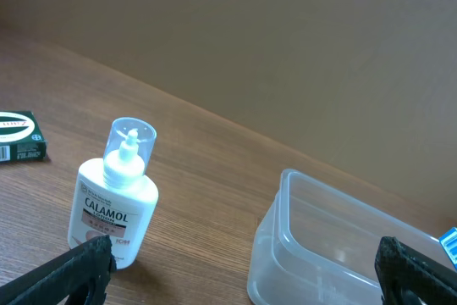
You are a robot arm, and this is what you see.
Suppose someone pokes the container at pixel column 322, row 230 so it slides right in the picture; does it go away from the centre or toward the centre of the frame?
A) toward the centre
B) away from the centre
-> B) away from the centre
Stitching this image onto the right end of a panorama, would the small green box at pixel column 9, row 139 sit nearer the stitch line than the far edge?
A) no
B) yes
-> B) yes
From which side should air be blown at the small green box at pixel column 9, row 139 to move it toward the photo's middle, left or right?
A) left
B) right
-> A) left
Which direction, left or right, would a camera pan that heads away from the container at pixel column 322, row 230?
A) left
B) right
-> A) left
